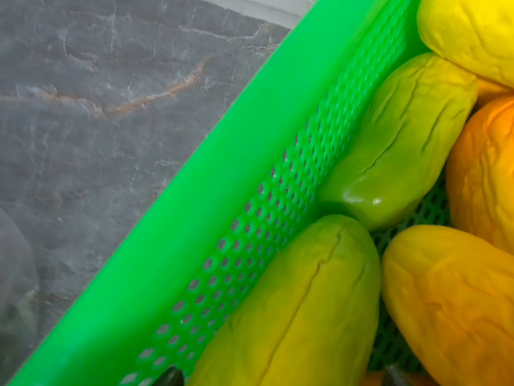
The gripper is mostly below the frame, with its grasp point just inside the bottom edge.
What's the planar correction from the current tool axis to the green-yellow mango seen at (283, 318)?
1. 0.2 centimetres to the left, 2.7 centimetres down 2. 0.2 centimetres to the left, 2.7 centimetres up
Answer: 2. 0.2 centimetres to the left, 2.7 centimetres up
